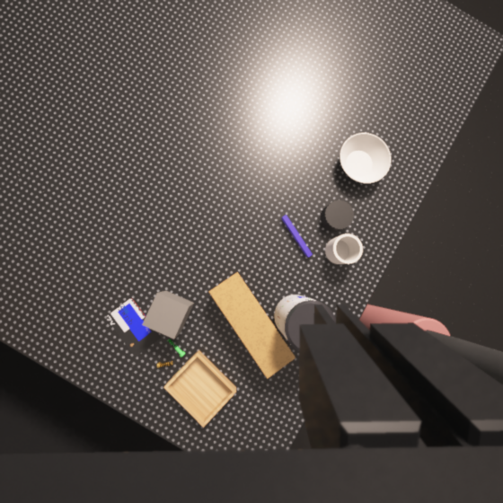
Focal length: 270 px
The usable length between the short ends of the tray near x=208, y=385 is 8.3 cm.
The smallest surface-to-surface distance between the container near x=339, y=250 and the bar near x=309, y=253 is 2.8 cm.
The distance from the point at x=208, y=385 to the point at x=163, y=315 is 15.0 cm.
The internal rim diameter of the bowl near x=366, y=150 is 9.0 cm.
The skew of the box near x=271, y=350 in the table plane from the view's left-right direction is 56 deg.
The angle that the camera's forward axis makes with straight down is 6 deg.
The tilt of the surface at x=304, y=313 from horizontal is 0 deg.
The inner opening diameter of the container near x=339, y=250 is 4.2 cm.
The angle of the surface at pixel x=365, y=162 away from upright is 90 deg.
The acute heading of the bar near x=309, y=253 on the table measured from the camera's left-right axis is 57 deg.
